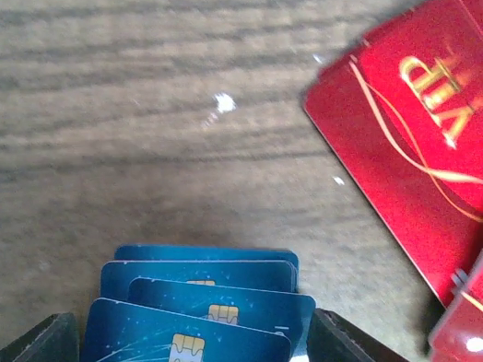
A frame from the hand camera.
<question>How far does the top red card at (395, 108) lie from the point of view of this shot?</question>
<answer>4.2in</answer>
<question>Determine whether the gripper is lined up with the top red card at (395, 108) to a tolerance of 2in.</question>
<answer>no</answer>
